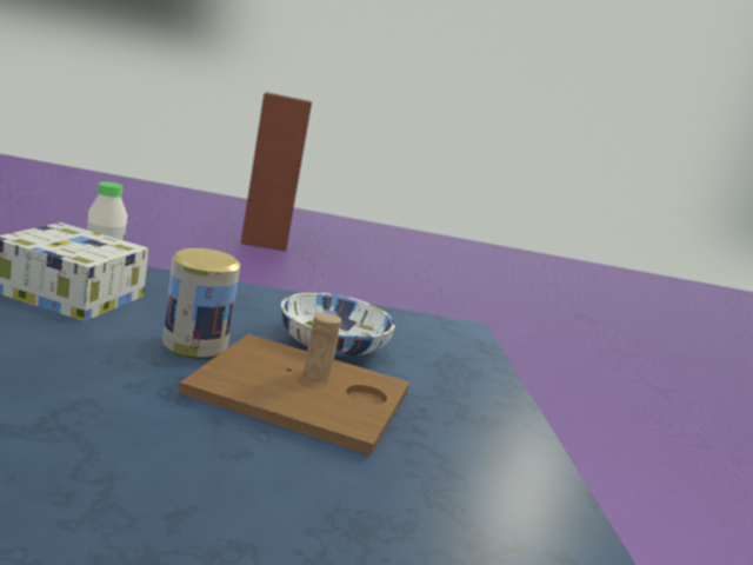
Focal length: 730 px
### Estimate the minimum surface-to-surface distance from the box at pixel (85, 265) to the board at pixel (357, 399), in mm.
approx. 173 millimetres

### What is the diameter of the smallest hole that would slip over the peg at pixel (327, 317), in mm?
approx. 30 millimetres

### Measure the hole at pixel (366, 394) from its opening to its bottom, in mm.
approx. 8 millimetres

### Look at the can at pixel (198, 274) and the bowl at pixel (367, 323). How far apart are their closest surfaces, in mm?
approx. 74 millimetres

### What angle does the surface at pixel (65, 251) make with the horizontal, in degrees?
approx. 0°

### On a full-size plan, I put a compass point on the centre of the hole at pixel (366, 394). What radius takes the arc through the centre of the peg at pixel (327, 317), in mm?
approx. 63 millimetres

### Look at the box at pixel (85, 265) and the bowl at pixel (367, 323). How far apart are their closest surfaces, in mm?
approx. 185 millimetres

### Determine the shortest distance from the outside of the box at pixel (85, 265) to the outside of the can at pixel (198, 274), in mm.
approx. 94 millimetres

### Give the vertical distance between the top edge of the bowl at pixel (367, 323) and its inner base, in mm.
approx. 37 millimetres

